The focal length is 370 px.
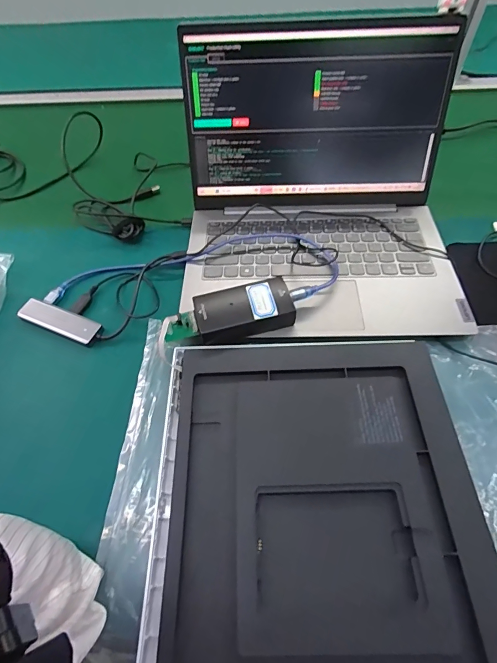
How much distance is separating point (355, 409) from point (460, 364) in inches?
5.50

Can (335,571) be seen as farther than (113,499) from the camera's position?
No

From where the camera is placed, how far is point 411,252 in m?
0.468

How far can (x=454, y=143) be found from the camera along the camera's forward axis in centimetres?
62.8

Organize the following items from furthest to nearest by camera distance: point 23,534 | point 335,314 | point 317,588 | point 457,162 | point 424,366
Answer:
point 457,162
point 335,314
point 424,366
point 317,588
point 23,534

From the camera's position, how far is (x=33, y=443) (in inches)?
14.52

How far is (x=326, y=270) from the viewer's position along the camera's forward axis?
1.484 feet

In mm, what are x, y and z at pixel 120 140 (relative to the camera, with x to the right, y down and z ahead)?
(-252, -378, 738)

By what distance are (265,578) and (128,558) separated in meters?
0.113

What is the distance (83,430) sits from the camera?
1.219 feet

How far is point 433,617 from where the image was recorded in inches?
10.17

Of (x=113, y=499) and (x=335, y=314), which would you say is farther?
(x=335, y=314)

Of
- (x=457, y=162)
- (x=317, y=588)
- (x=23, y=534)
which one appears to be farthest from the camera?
(x=457, y=162)

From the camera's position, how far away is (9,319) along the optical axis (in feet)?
1.453

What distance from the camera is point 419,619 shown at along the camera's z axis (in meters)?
0.259

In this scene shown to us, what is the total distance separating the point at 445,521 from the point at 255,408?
0.175m

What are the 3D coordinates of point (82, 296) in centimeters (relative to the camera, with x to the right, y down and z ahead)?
(-20.3, -4.2, 45.6)

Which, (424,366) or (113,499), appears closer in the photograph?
(113,499)

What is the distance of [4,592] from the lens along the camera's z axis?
161mm

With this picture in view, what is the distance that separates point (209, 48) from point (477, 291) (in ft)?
1.370

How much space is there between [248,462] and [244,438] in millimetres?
23

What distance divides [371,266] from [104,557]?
0.405 meters

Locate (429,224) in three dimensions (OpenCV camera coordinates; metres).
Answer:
(0.240, -0.141, 0.495)
